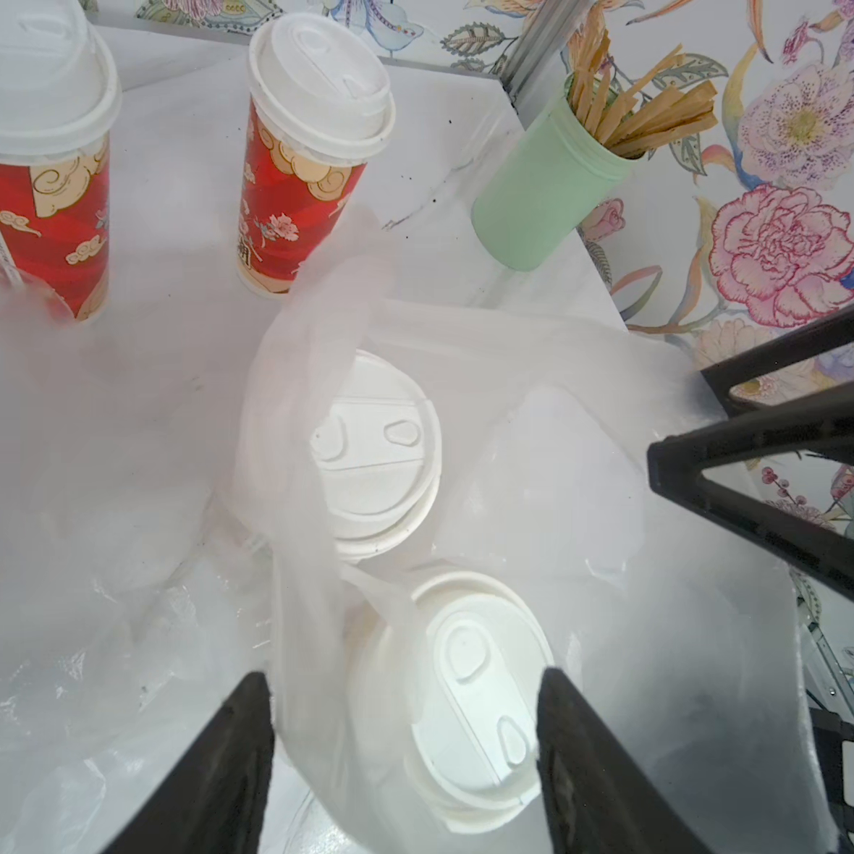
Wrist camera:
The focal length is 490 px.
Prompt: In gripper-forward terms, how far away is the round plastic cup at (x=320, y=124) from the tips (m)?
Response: 0.242 m

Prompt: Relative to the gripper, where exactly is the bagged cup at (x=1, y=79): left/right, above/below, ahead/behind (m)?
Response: Left by 0.159 m, up by 0.115 m, forward by 0.165 m

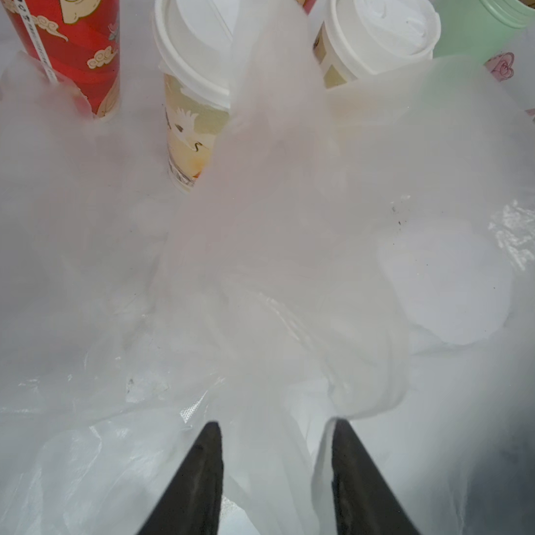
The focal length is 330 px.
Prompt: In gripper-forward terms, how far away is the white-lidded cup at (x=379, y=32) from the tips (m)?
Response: 0.197 m

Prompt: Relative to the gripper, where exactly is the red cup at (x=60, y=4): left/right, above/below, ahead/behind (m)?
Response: Left by 0.131 m, up by 0.125 m, forward by 0.177 m

